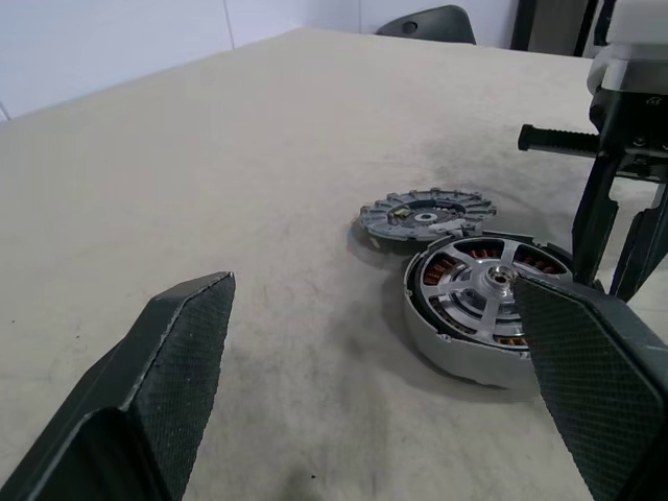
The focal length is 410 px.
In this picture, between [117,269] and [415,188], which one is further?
[415,188]

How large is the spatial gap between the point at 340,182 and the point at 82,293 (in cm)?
20.2

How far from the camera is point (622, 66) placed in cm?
15.6

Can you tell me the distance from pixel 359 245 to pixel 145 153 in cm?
26.4

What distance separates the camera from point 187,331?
0.075 meters

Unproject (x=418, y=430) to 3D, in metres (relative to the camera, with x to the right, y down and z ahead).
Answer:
(0.036, 0.077, 0.175)

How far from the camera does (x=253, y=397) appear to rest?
0.192 meters

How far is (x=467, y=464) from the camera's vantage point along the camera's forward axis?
0.533ft

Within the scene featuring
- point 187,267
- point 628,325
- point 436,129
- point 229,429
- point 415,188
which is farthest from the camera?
point 436,129

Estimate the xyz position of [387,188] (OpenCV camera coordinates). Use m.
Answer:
(0.042, -0.052, 0.324)

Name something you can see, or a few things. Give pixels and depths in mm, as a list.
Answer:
- housing [491,309]: 191 mm

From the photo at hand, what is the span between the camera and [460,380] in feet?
0.629

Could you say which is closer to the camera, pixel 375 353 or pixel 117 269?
pixel 375 353

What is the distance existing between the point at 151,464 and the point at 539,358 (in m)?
0.080

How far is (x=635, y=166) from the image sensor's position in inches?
7.29

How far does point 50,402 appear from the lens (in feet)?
0.643

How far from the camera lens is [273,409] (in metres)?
0.186
